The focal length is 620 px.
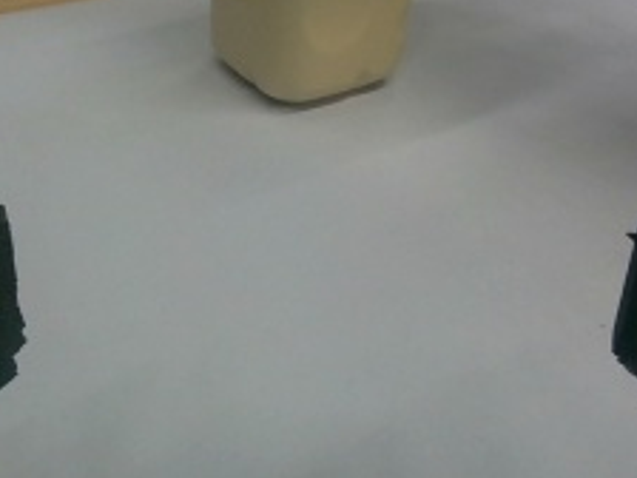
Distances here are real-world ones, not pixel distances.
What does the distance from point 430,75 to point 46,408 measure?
26.4cm

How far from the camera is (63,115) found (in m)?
0.285

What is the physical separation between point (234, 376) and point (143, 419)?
0.097ft

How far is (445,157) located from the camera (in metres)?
0.286

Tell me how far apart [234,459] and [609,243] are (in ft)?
0.558

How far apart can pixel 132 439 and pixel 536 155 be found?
0.219 m

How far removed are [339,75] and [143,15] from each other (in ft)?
0.517

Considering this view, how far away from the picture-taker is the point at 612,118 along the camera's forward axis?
327 mm

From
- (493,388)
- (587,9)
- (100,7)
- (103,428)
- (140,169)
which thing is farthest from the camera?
(587,9)

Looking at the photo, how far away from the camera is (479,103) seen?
32.6cm

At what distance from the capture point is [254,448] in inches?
6.75

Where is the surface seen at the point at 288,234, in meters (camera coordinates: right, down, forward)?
(-0.012, -0.002, 0.238)

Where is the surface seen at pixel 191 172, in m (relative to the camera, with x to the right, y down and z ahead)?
(-0.055, -0.029, 0.261)

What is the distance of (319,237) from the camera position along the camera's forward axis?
0.782ft

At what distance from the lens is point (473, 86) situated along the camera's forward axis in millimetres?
340

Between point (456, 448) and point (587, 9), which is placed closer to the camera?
point (456, 448)

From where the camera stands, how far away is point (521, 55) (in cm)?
37.5

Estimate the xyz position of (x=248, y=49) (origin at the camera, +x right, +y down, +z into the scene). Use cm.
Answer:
(-3.5, -9.3, 29.7)

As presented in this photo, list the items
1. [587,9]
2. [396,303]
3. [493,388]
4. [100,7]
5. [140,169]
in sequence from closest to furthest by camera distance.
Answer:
[493,388] < [396,303] < [140,169] < [100,7] < [587,9]

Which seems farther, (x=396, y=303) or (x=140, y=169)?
(x=140, y=169)

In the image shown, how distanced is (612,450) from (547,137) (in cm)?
16.7

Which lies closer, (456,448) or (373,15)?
(456,448)

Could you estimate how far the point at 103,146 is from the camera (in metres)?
0.270
